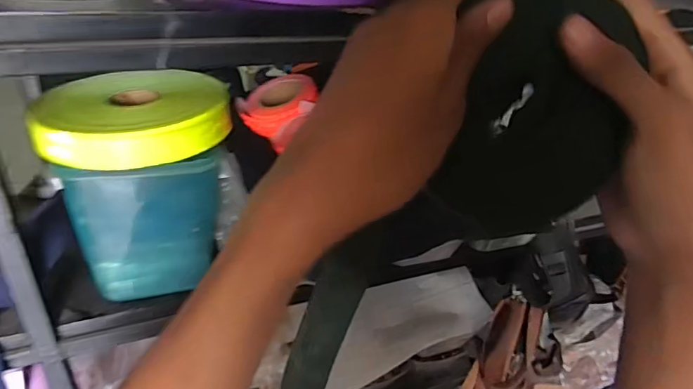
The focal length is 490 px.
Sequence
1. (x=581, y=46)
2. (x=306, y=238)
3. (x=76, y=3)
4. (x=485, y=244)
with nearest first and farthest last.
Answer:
(x=306, y=238)
(x=581, y=46)
(x=76, y=3)
(x=485, y=244)

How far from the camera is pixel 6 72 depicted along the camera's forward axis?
0.321 m

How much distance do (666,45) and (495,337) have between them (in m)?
0.559

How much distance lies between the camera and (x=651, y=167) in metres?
0.215

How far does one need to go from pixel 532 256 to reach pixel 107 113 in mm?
493

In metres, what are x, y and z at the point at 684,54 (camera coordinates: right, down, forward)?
(0.153, -0.063, 0.220)

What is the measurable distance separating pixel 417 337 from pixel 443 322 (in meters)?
0.042

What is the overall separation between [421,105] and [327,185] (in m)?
0.047

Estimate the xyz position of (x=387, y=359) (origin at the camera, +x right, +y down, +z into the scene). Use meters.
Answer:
(0.056, 0.227, 0.669)

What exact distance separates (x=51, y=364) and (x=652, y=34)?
511 mm

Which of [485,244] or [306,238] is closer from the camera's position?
[306,238]

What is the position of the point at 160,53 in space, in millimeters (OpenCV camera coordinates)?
(-129, -98, 338)

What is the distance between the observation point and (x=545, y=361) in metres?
0.771

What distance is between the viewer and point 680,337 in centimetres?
24.2

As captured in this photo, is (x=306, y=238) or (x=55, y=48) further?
(x=55, y=48)

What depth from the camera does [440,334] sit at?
0.678 m

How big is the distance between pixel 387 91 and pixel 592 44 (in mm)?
98

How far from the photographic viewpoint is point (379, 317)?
26.95 inches

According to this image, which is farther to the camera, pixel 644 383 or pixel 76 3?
pixel 76 3

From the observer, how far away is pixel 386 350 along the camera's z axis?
26.53 inches

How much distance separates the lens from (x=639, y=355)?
0.262 metres

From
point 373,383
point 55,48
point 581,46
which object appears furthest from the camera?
point 373,383

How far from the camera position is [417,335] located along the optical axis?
2.236 feet
